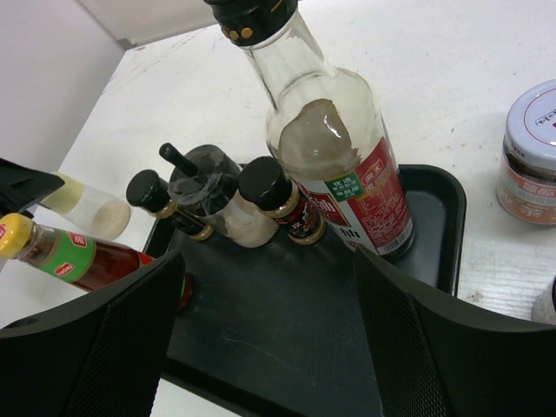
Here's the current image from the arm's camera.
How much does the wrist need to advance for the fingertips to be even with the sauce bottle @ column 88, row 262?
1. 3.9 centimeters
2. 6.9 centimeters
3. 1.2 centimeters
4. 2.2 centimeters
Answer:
2. 6.9 centimeters
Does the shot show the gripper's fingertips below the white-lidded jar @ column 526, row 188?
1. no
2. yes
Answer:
2. yes
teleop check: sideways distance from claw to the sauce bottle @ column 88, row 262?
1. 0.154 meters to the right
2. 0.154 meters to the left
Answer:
2. 0.154 meters to the left
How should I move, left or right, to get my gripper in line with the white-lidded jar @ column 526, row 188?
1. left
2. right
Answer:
2. right
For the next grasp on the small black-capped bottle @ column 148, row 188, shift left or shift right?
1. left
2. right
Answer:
1. left
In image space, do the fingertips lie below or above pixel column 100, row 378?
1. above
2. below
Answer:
1. above
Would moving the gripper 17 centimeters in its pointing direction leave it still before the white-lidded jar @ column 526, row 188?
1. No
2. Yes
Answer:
1. No
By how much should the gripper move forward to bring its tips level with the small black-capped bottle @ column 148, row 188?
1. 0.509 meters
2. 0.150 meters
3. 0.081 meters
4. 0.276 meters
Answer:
2. 0.150 meters
